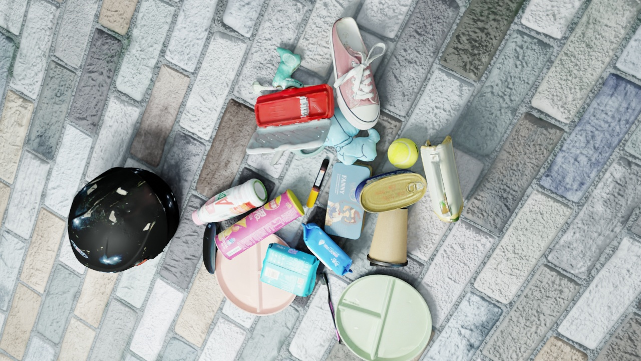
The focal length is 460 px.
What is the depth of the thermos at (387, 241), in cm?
102.6
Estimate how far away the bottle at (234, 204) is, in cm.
112.1
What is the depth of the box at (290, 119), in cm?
100.8
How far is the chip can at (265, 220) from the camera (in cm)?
108.0
